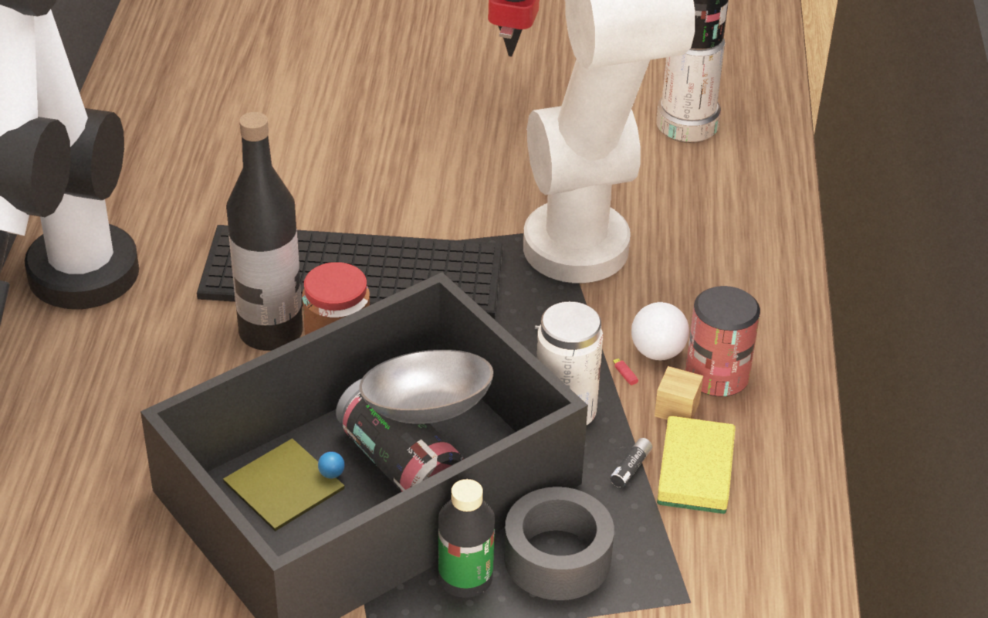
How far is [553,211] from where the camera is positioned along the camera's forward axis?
7.048ft

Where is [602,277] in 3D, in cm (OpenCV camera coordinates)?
(13.2, -3.8, 216.9)

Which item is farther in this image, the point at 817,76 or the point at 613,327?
the point at 817,76

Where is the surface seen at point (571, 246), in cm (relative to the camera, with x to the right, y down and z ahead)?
(9.4, -7.7, 216.3)

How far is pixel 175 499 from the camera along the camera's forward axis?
6.041ft

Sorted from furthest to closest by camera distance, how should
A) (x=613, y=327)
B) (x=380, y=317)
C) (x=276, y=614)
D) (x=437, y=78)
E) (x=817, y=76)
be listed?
(x=817, y=76) > (x=437, y=78) > (x=613, y=327) > (x=380, y=317) > (x=276, y=614)

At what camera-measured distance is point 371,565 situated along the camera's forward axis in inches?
69.34

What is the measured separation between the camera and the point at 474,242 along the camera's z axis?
86.72 inches

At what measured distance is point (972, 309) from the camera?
190.6cm

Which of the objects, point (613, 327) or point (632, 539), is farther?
point (613, 327)

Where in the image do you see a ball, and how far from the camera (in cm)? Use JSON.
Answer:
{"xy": [331, 465], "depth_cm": 188.9}

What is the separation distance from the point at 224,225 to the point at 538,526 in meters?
0.620

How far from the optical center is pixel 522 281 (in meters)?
2.170

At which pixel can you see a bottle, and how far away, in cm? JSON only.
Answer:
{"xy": [466, 541], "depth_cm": 174.4}

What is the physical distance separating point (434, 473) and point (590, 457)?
7.79 inches

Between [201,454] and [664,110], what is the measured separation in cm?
84.2

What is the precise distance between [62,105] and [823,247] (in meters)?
0.945

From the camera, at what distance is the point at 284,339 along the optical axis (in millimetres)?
2064

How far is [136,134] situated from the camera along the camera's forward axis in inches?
93.66
